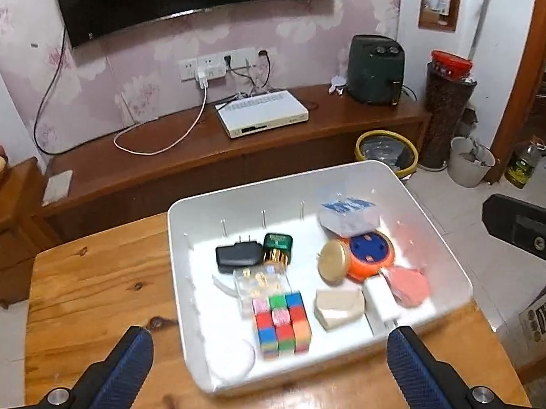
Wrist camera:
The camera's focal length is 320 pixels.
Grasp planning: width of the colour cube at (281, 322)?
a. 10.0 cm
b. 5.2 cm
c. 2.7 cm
b

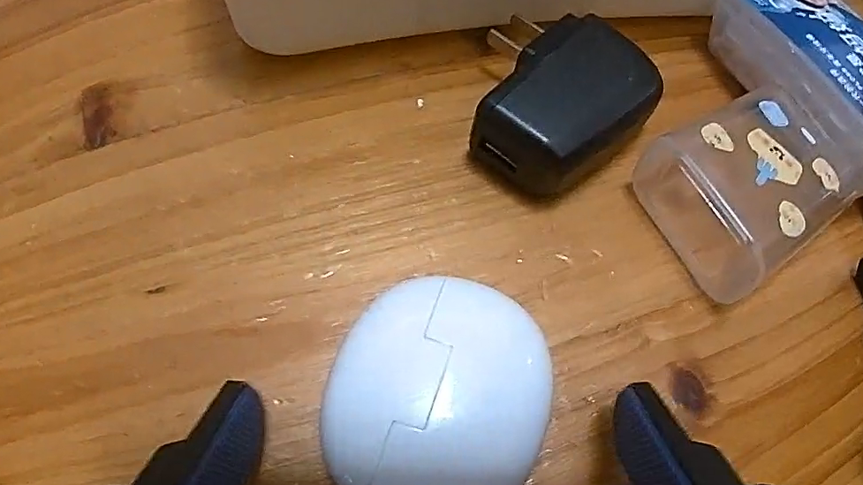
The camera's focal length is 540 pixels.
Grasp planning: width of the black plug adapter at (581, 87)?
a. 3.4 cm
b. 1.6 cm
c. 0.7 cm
a

